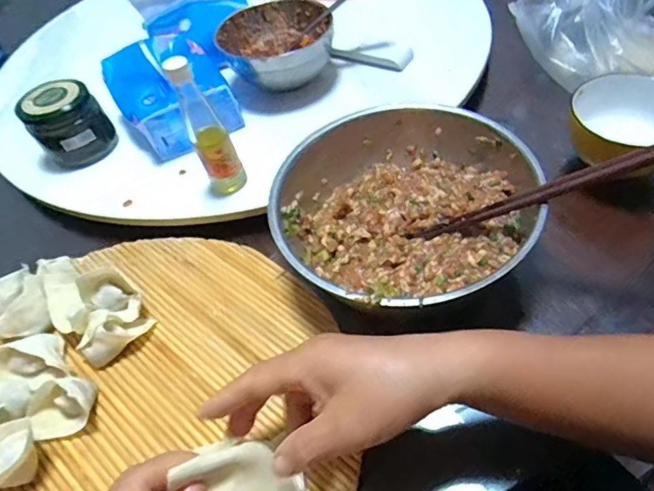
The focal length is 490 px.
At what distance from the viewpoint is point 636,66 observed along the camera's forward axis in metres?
0.475

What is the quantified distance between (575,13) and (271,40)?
0.366 metres

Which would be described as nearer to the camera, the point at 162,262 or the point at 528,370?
the point at 528,370

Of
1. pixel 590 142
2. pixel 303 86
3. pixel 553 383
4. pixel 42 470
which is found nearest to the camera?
pixel 553 383

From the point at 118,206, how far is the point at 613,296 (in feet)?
1.582

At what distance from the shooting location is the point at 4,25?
1.640m

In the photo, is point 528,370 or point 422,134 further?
point 422,134

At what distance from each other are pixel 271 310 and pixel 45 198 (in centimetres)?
29.7

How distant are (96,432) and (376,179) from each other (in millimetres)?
313

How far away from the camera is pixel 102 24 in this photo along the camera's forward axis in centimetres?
76.9

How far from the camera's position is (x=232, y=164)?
49.6 cm

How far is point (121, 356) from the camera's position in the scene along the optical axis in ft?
1.406

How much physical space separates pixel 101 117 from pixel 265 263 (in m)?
0.272

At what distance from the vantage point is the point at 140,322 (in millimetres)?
445

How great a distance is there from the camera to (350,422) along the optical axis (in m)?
0.260

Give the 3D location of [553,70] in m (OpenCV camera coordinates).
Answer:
(0.277, -0.213, 0.561)

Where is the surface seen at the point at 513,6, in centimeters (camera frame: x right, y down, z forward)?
(23.0, -29.4, 57.2)

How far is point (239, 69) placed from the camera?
0.569 m

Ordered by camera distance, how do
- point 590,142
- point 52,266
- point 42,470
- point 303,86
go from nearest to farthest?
point 42,470 < point 590,142 < point 52,266 < point 303,86

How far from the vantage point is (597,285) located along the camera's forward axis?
40.1cm

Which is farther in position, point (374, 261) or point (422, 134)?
point (422, 134)

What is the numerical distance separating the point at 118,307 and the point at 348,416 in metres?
0.265

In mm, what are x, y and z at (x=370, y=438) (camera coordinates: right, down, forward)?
(24, 102, 257)
